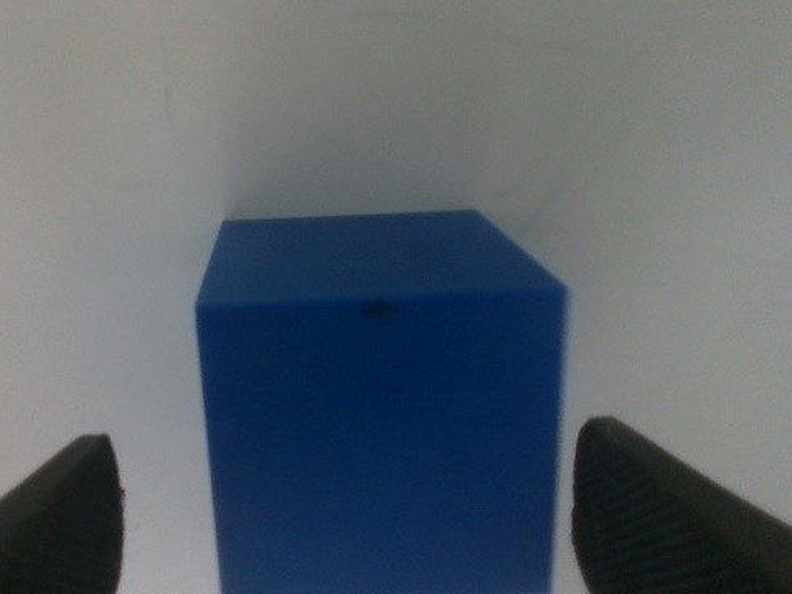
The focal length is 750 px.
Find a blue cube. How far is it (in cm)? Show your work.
Location: (377, 396)
Endpoints: (203, 402), (560, 402)
Size in pixels = 560 - 203 = 357 px
Physical size ≈ 5.5 cm
Depth = focal length · physical size / size in pixels = 750 · 5.5 / 357 = 11.6 cm
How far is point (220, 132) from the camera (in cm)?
15.0
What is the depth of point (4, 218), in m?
0.153
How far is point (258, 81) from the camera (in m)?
0.147
